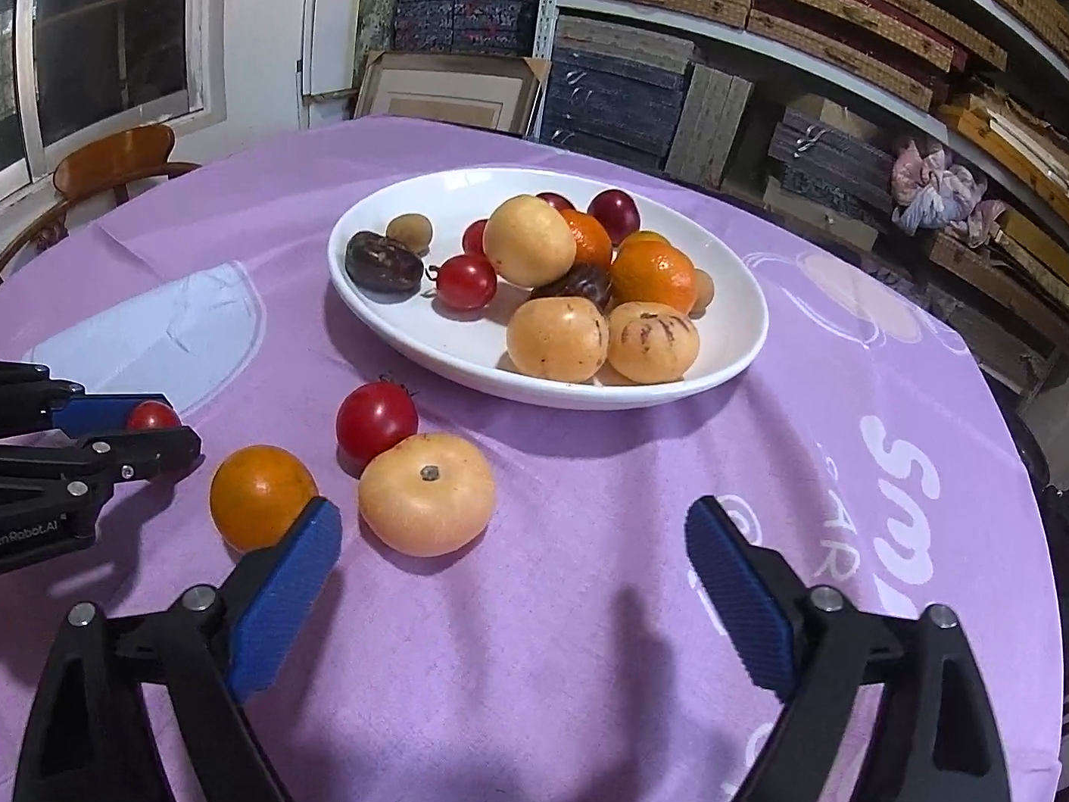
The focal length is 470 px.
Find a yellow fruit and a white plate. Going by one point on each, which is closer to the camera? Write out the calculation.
Yellow fruit: at (528, 242), depth ≈ 20.7 cm
White plate: at (727, 325), depth ≈ 24.7 cm
Depths: 20.7 < 24.7
Closer: yellow fruit
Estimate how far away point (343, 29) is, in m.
1.16
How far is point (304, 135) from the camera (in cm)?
55.3
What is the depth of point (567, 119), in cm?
122.5
